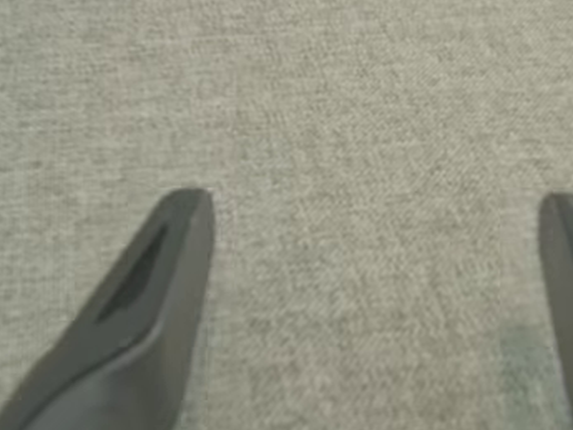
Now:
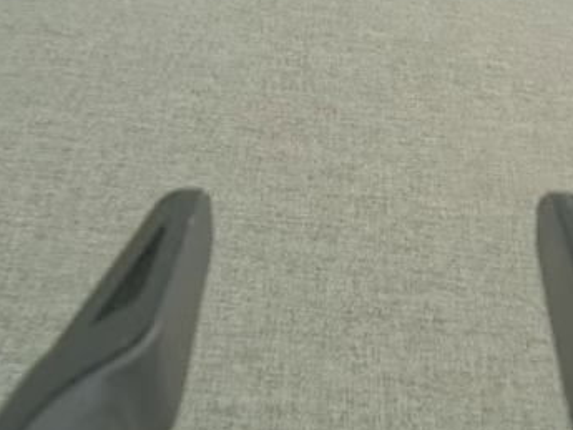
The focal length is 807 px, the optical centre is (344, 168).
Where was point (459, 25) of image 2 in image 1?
out of view
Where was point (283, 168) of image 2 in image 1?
out of view
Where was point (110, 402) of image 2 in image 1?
on the gripper
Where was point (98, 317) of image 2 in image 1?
on the gripper
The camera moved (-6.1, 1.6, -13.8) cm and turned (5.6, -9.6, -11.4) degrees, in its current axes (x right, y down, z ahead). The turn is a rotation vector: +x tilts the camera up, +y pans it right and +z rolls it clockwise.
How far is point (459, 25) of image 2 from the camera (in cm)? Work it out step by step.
Match in image 1: out of view, so can't triangulate
Depth ≈ 34.9 cm
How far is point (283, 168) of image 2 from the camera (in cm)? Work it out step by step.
Match in image 1: out of view, so can't triangulate
Depth ≈ 25.3 cm
